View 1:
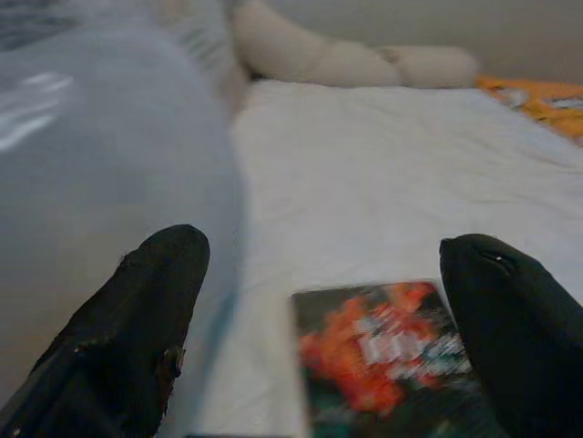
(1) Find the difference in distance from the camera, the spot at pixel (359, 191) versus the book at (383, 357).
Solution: 249 millimeters behind.
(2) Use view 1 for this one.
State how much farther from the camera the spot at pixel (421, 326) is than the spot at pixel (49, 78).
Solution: It's 139 millimeters deeper.
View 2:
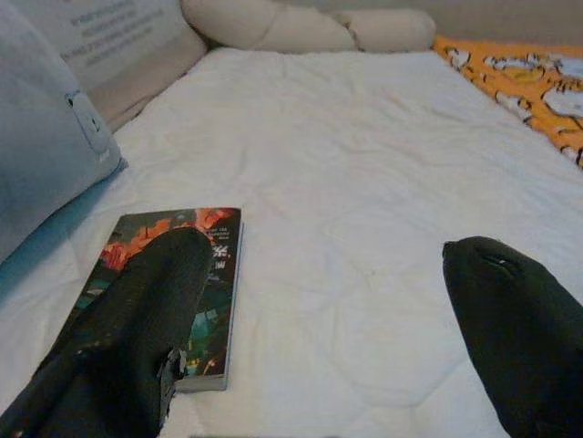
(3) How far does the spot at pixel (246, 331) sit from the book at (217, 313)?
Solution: That's roughly 31 millimeters.
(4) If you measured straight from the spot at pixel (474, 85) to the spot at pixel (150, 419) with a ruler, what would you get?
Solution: roughly 977 millimeters
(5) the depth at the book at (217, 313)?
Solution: Roughly 331 millimeters.
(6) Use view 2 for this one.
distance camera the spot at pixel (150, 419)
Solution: The depth is 68 millimeters.
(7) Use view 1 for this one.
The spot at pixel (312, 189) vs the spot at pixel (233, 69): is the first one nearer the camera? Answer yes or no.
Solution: yes
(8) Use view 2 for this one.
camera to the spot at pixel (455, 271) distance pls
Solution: Roughly 92 millimeters from the viewpoint.
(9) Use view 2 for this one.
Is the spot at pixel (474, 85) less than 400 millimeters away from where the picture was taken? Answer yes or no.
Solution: no
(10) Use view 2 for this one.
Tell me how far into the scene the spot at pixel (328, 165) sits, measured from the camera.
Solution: The depth is 562 millimeters.
